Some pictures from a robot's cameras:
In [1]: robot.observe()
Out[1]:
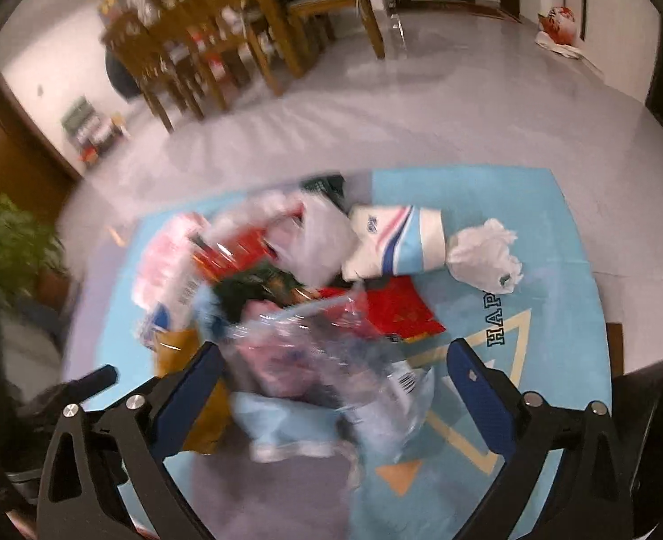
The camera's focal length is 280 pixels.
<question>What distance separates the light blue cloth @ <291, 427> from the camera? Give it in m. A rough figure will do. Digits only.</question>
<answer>0.17</answer>
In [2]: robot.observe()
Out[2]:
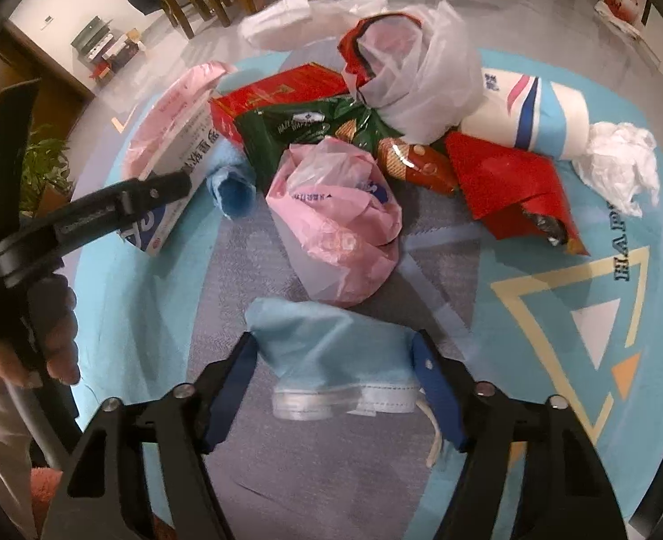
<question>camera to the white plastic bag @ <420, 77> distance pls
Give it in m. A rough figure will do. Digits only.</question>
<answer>0.10</answer>
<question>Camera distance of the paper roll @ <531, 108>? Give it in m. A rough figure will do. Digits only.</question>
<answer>0.11</answer>
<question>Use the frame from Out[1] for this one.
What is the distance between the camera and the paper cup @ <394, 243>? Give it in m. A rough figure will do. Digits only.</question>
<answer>0.23</answer>
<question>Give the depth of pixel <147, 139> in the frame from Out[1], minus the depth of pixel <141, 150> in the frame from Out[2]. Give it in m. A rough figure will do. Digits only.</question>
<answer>1.44</answer>
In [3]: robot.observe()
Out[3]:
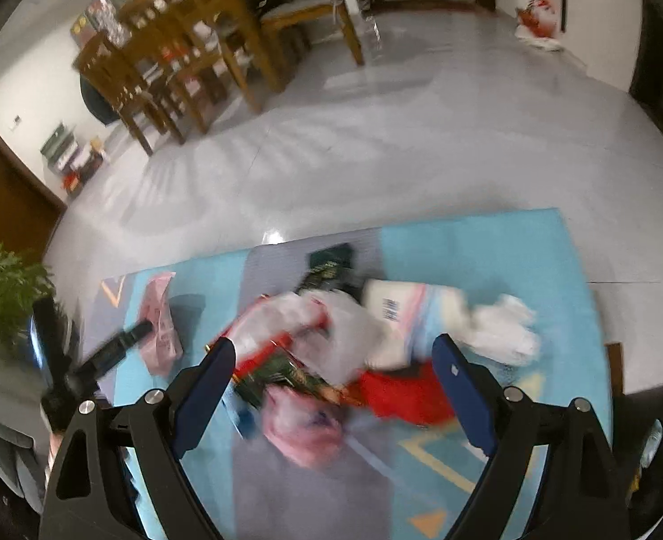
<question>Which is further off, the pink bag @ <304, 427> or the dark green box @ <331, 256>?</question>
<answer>dark green box</answer>
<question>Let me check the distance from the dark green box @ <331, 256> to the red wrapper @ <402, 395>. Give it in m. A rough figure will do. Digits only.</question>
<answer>0.13</answer>
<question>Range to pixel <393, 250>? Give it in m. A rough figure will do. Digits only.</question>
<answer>0.29</answer>
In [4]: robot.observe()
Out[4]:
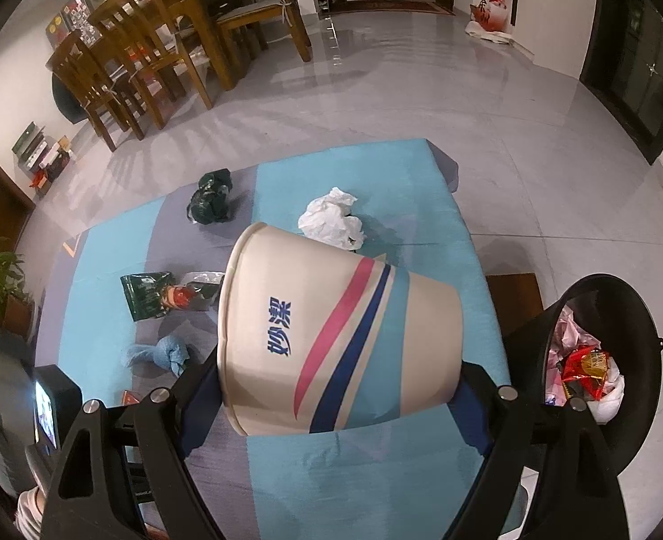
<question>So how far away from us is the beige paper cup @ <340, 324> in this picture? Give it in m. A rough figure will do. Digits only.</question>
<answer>0.09</answer>
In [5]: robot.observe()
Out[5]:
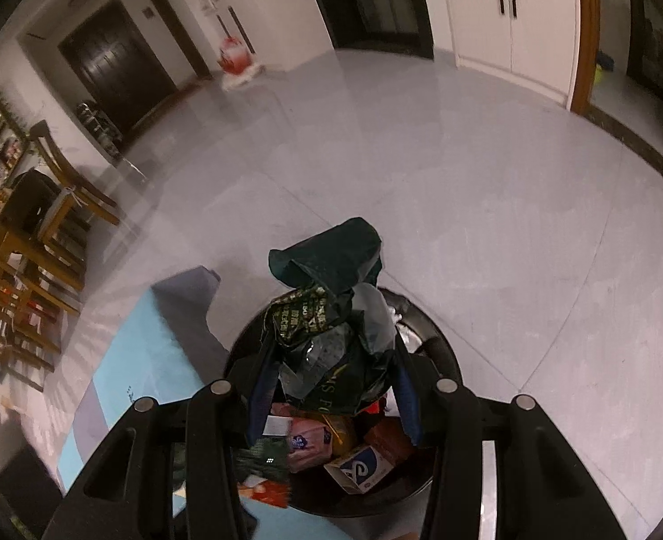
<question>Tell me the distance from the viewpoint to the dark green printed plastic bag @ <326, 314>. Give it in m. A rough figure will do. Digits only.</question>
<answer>0.10</answer>
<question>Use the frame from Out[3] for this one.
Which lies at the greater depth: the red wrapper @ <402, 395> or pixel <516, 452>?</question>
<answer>red wrapper @ <402, 395></answer>
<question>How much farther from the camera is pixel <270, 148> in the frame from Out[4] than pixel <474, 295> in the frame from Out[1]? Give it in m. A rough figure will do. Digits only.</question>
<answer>0.65</answer>
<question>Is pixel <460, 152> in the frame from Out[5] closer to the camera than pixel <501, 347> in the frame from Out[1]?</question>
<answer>no</answer>
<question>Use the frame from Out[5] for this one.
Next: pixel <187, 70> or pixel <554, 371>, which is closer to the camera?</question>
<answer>pixel <554, 371></answer>
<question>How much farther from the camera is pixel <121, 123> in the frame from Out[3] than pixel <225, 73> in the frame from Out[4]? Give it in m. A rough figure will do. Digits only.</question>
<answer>1.23</answer>
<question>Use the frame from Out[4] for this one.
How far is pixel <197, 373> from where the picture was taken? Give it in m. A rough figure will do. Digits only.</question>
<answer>0.08</answer>
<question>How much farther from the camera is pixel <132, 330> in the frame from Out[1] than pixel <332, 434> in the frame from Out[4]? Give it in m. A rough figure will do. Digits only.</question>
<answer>0.11</answer>
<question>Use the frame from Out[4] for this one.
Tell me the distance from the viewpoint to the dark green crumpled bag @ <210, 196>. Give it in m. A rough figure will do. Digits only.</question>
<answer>0.30</answer>
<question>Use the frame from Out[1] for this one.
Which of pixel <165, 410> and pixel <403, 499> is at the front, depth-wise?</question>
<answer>pixel <165, 410></answer>
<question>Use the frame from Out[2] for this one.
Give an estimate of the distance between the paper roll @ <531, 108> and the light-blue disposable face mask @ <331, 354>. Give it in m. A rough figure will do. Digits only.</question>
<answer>0.18</answer>
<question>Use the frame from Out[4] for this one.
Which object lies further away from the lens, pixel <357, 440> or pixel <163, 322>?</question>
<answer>pixel <163, 322></answer>
